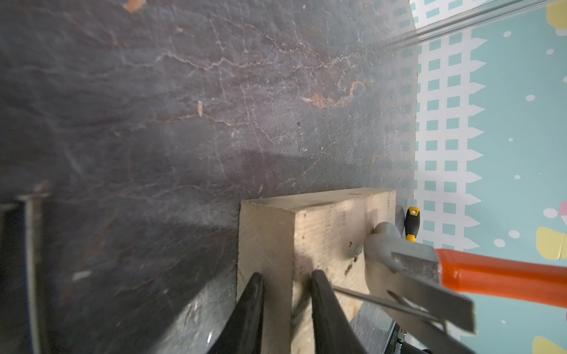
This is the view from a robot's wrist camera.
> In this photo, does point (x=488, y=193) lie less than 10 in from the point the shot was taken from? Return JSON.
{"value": false}
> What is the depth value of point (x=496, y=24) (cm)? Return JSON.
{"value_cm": 53.8}
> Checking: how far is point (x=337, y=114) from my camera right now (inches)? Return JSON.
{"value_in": 7.9}
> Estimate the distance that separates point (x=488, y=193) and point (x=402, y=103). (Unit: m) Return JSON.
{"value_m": 0.364}
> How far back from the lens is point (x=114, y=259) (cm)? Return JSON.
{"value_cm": 7.0}
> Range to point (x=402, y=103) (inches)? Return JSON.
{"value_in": 17.8}
